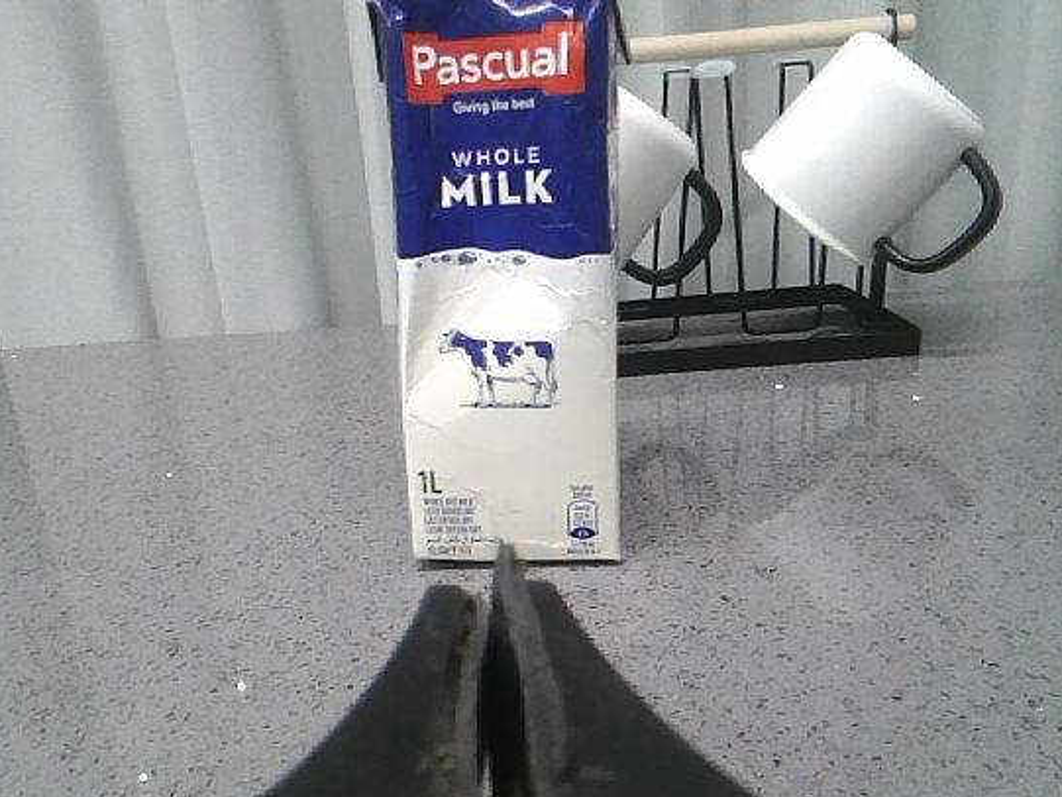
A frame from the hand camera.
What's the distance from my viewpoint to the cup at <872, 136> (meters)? 0.486 meters
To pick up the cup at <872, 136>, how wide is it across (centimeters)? 11.9 centimeters
